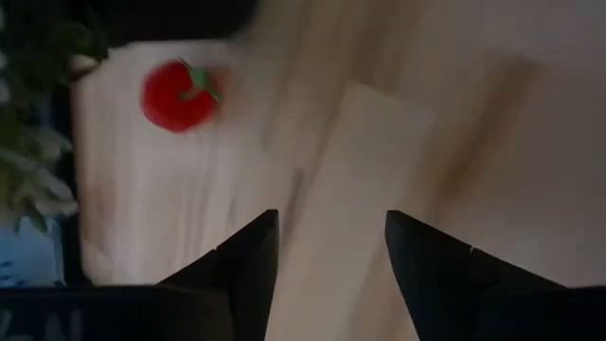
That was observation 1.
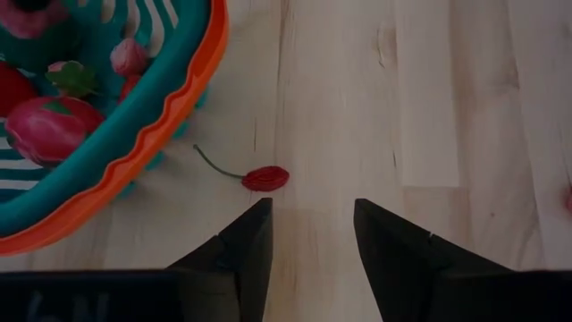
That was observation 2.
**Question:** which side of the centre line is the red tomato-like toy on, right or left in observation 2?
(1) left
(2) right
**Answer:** (1)

